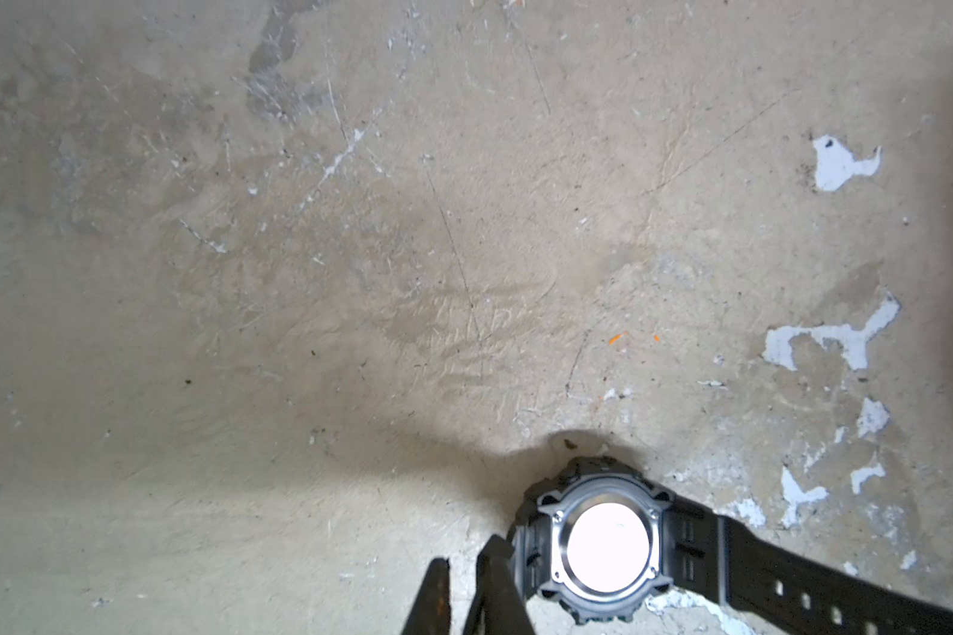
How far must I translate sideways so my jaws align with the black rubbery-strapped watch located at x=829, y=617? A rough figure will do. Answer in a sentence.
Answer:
The left-right offset of the black rubbery-strapped watch located at x=829, y=617 with respect to the end effector is 9 cm right.
